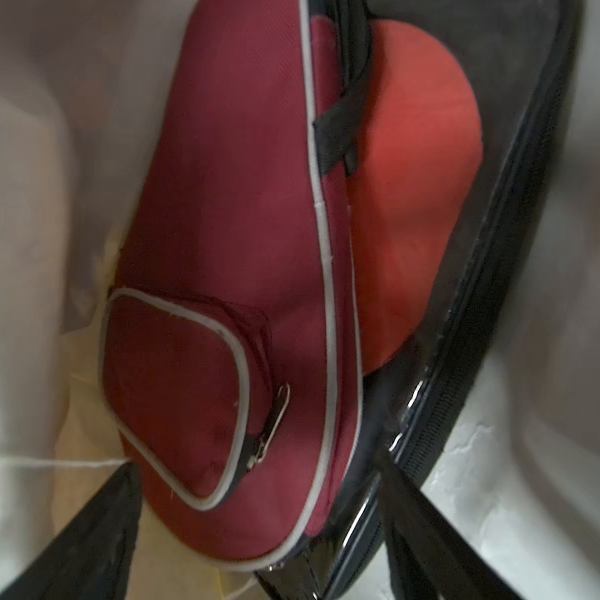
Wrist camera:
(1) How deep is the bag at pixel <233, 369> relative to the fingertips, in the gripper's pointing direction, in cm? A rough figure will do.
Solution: 6 centimetres
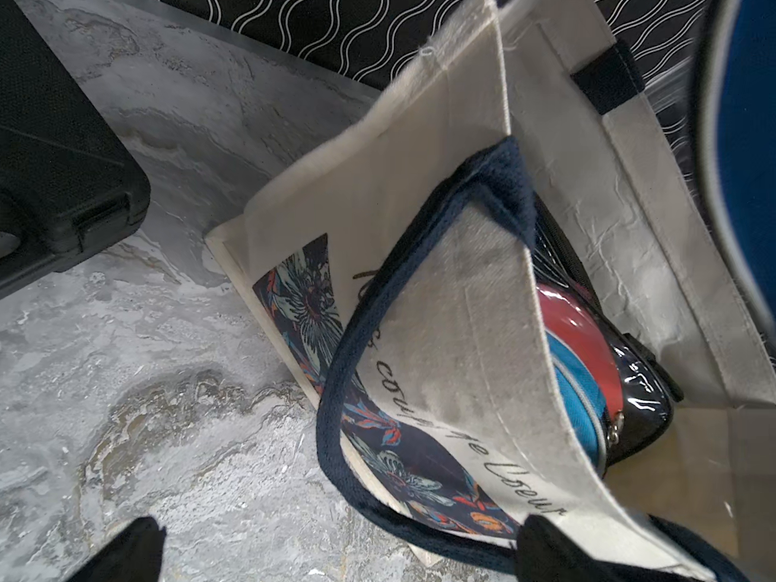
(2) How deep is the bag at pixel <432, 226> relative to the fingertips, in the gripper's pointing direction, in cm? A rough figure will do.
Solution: 8 centimetres
